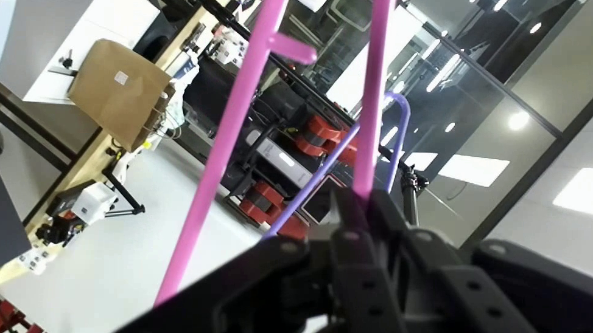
[request] How far is the spot at pixel (121, 120) from where the picture was taken? (Unit: m)
[reply] 1.49
[request] How far is the spot at pixel (421, 0) from where the picture was taken? (Unit: m)
[reply] 3.89
[request] How far is the spot at pixel (277, 179) from where the picture was taken? (Unit: m)
[reply] 2.54
[request] How far is the spot at pixel (497, 13) from where the picture was taken? (Unit: m)
[reply] 3.68
[request] How far is the spot at pixel (108, 314) from where the picture was taken? (Unit: m)
[reply] 2.19
[request] How far is the spot at pixel (10, 155) from where the picture was taken? (Unit: m)
[reply] 2.25
